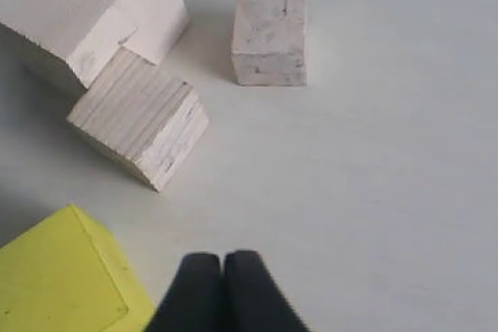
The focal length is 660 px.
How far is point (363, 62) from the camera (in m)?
0.382
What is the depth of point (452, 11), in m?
0.385
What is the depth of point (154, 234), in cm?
36.4
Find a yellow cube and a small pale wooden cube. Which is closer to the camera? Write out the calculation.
Yellow cube: at (61, 304), depth ≈ 29.6 cm
Small pale wooden cube: at (267, 45), depth ≈ 35.3 cm
Comparison: 29.6 < 35.3
Answer: yellow cube
